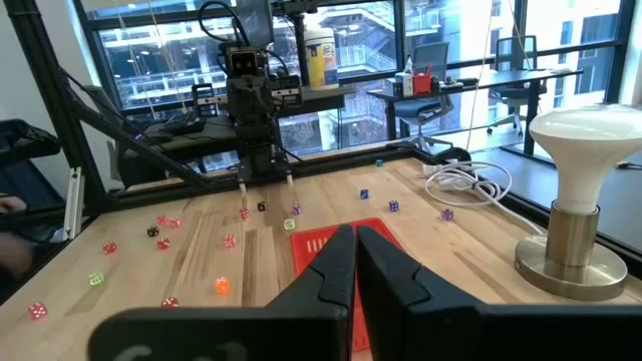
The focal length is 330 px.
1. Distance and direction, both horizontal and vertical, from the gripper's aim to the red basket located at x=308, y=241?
0.034 m left, 0.149 m down
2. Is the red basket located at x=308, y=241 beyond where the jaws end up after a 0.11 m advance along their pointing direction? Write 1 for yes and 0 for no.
1
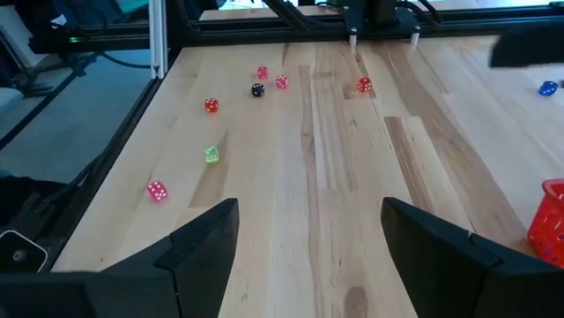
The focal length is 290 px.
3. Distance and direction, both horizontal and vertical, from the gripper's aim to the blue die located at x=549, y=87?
0.327 m right, 0.014 m up
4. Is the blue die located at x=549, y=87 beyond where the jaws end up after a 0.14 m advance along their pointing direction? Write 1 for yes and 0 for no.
1
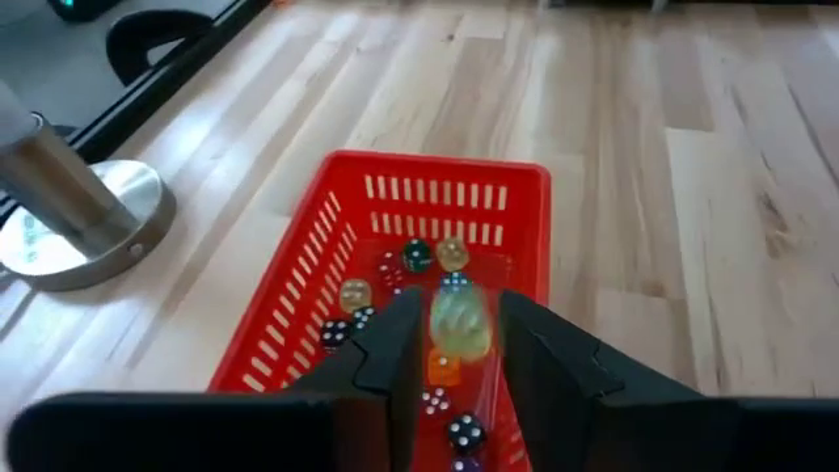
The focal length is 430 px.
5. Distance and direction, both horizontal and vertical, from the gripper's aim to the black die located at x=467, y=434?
0.008 m right, 0.079 m down
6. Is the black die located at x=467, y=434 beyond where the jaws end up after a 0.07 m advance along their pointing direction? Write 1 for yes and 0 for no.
0
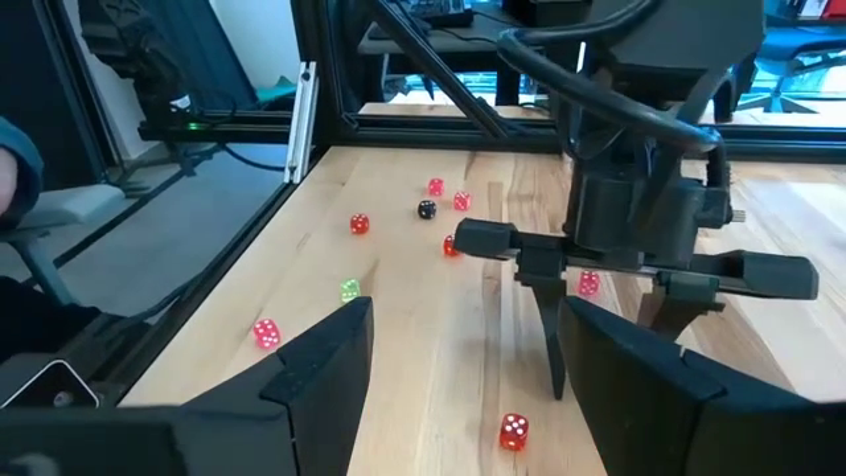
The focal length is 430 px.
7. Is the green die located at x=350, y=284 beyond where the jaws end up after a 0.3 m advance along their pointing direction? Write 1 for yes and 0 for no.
0
